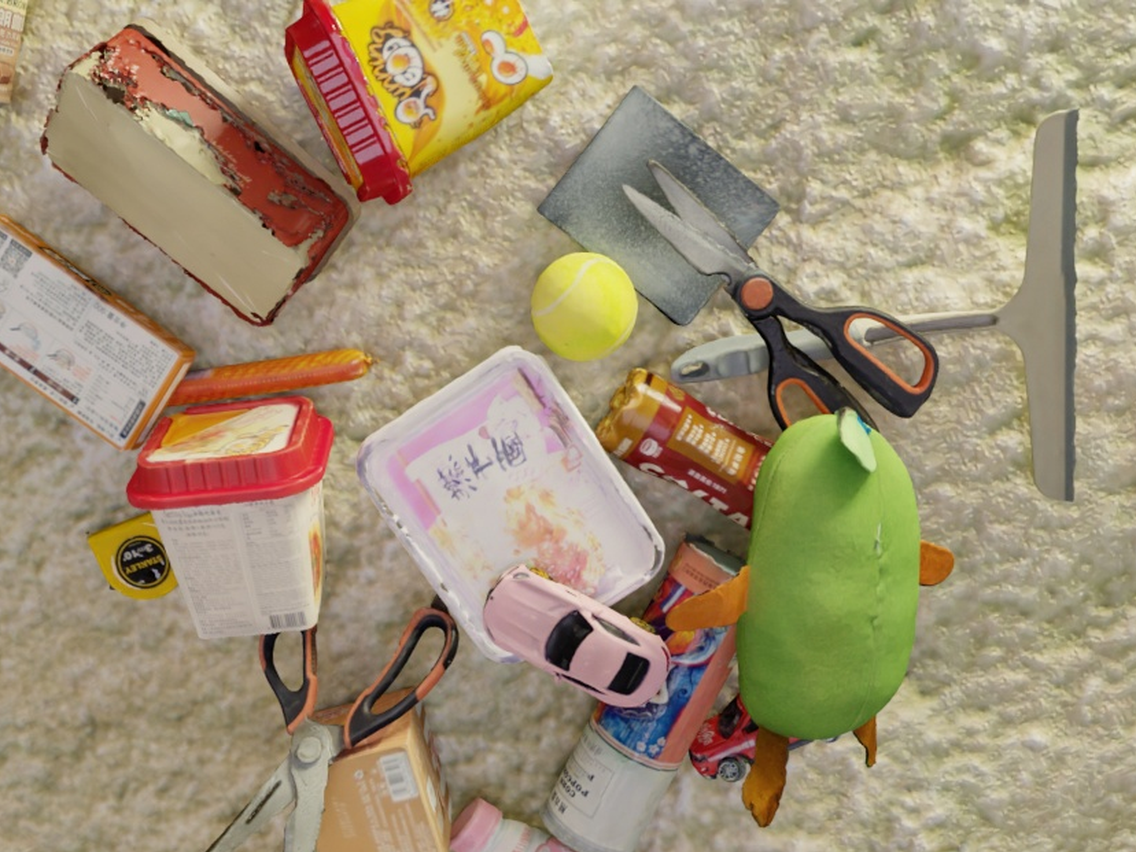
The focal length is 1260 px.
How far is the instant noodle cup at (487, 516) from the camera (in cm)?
80.1
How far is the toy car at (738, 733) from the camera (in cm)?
84.2
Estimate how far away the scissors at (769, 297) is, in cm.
75.3
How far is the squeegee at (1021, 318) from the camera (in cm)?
78.8
